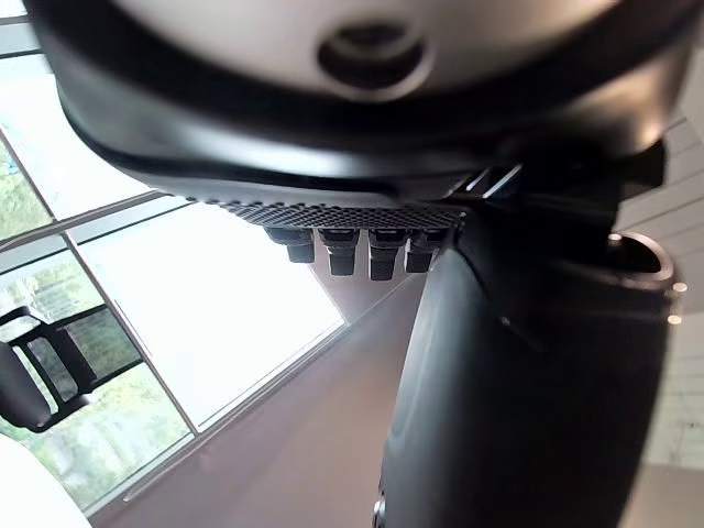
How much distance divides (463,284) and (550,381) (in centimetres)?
2.1

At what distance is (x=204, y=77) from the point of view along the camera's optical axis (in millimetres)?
46

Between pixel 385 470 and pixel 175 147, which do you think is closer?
pixel 175 147

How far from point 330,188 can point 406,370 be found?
0.046 metres

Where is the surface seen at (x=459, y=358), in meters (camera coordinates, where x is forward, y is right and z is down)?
(0.060, 0.017, 0.014)

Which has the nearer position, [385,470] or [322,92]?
[322,92]

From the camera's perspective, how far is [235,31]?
0.042 metres

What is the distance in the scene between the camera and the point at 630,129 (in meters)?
0.048

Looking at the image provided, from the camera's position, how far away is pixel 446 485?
0.202 feet

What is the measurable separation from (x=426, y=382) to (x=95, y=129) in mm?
72

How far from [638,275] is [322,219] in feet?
0.209

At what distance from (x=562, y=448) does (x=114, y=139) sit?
0.088 meters

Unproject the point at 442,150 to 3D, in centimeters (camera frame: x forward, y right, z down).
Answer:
(5.2, 1.2, -2.1)

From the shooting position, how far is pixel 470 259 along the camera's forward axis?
61 millimetres

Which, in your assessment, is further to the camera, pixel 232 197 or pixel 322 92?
pixel 232 197

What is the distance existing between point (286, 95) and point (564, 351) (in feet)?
0.192

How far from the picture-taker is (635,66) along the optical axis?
0.137 feet

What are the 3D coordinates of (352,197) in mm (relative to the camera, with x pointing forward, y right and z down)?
(64, -3, -17)

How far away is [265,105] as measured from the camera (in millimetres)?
48

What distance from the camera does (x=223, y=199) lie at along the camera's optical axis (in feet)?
0.226

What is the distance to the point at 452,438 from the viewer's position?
60 mm
